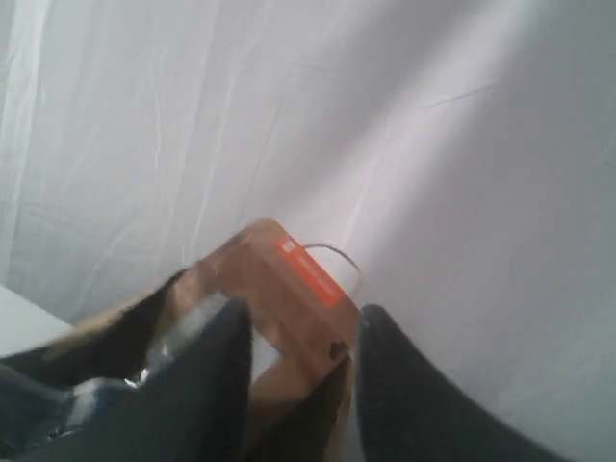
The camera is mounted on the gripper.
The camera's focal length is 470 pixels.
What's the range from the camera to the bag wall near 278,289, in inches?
approximately 13.0 inches
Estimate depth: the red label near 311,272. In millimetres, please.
approximately 332 millimetres
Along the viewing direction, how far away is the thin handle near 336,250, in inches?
approximately 23.5 inches
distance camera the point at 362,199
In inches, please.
approximately 22.7 inches
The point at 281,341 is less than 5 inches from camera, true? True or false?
false
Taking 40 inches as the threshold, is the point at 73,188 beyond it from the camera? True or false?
false
